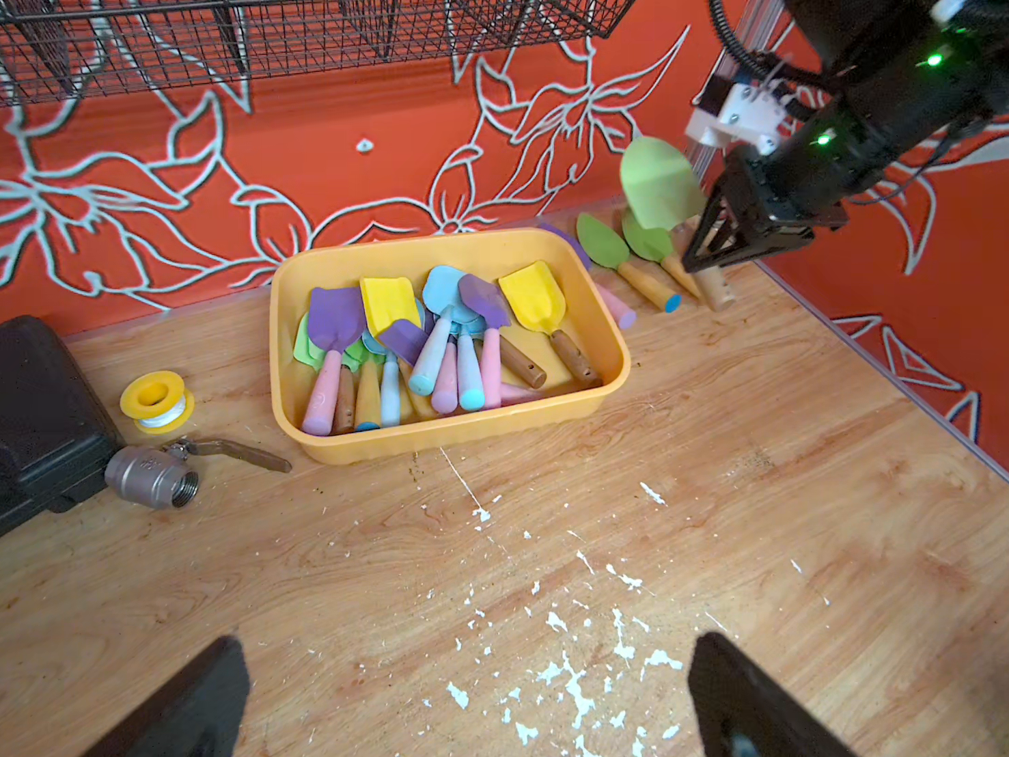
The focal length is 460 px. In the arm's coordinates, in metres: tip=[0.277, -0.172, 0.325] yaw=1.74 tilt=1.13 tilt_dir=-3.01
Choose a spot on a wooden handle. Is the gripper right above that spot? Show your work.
Wooden handle: at (519, 363)
Going straight down, the gripper lands at: (434, 744)
Error right in the picture ≈ 0.081 m
Error up in the picture ≈ 0.324 m
Picture right, in the arm's axes = (cos(yaw), sin(yaw)) = (cos(1.74), sin(1.74)) = (-0.168, 0.986)
Picture up, in the arm's axes = (-sin(yaw), cos(yaw)) = (-0.986, -0.168)
Move = error right × picture right + error up × picture up = 0.081 × (-0.168, 0.986) + 0.324 × (-0.986, -0.168) = (-0.333, 0.025) m
New position = tip + move = (0.277, -0.172) + (-0.333, 0.025) = (-0.056, -0.147) m
Length of the move = √((-0.333)² + 0.025²) = 0.334 m
Lined up (within 0.02 m)? 0.334 ≥ 0.02, so no
